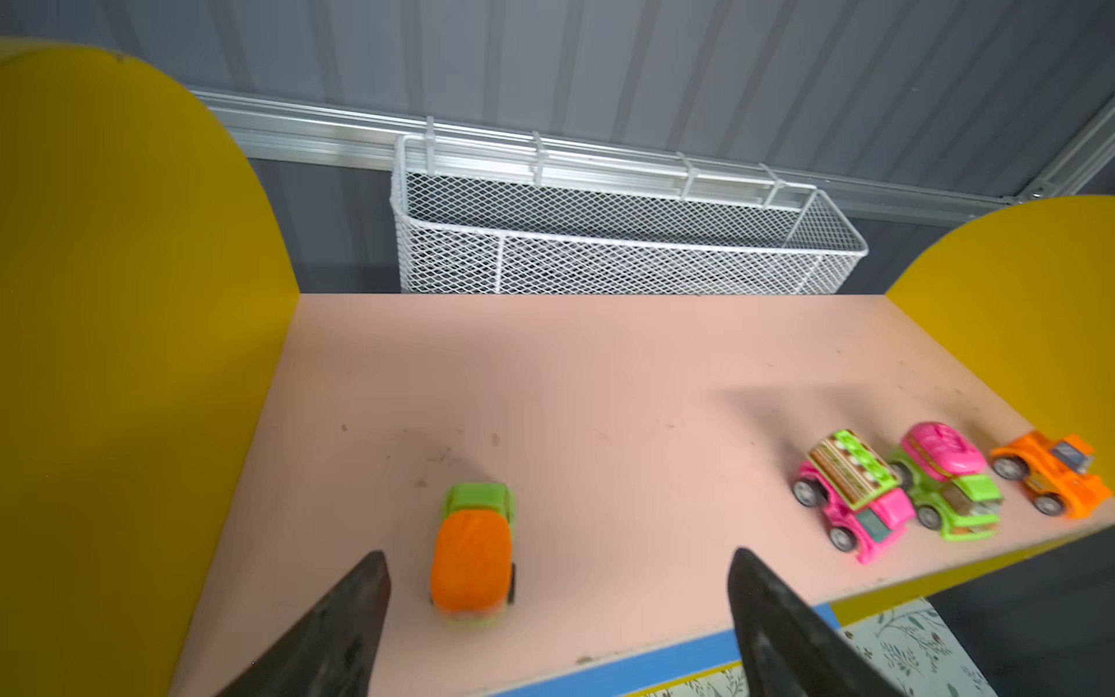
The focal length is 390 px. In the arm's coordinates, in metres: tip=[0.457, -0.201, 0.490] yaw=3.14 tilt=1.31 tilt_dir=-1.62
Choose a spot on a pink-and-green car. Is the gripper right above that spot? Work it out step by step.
Pink-and-green car: at (948, 483)
Where the gripper would land: (522, 654)
Gap right in the image ≈ 0.212 m
Gap up in the image ≈ 0.066 m
Image right, in the arm's axes = (cos(yaw), sin(yaw)) = (cos(3.14), sin(3.14)) = (-1.000, 0.002)
Image up, in the arm's axes = (-sin(yaw), cos(yaw)) = (-0.002, -1.000)
Move = gap right × image right + gap up × image up = 0.212 × (-1.000, 0.002) + 0.066 × (-0.002, -1.000) = (-0.212, -0.066) m
New position = tip + move = (0.457, -0.201) + (-0.212, -0.066) = (0.245, -0.267) m
Length of the move = √((-0.212)² + (-0.066)²) = 0.222 m
Lined up (within 0.02 m)? 0.222 ≥ 0.02, so no
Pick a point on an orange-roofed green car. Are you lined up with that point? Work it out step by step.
Orange-roofed green car: at (473, 556)
Where the gripper would land: (522, 654)
Gap right in the image ≈ -0.021 m
Gap up in the image ≈ 0.016 m
Image right, in the arm's axes = (cos(yaw), sin(yaw)) = (cos(3.14), sin(3.14)) = (-1.000, 0.002)
Image up, in the arm's axes = (-sin(yaw), cos(yaw)) = (-0.002, -1.000)
Move = gap right × image right + gap up × image up = -0.021 × (-1.000, 0.002) + 0.016 × (-0.002, -1.000) = (0.021, -0.016) m
New position = tip + move = (0.457, -0.201) + (0.021, -0.016) = (0.478, -0.217) m
Length of the move = √(0.021² + (-0.016)²) = 0.026 m
Lined up (within 0.02 m)? 0.026 ≥ 0.02, so no
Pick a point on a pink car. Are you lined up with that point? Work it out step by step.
Pink car: at (853, 505)
Where the gripper would land: (522, 654)
Gap right in the image ≈ 0.151 m
Gap up in the image ≈ 0.052 m
Image right, in the arm's axes = (cos(yaw), sin(yaw)) = (cos(3.14), sin(3.14)) = (-1.000, 0.002)
Image up, in the arm's axes = (-sin(yaw), cos(yaw)) = (-0.002, -1.000)
Move = gap right × image right + gap up × image up = 0.151 × (-1.000, 0.002) + 0.052 × (-0.002, -1.000) = (-0.151, -0.052) m
New position = tip + move = (0.457, -0.201) + (-0.151, -0.052) = (0.306, -0.253) m
Length of the move = √((-0.151)² + (-0.052)²) = 0.160 m
Lined up (within 0.02 m)? 0.160 ≥ 0.02, so no
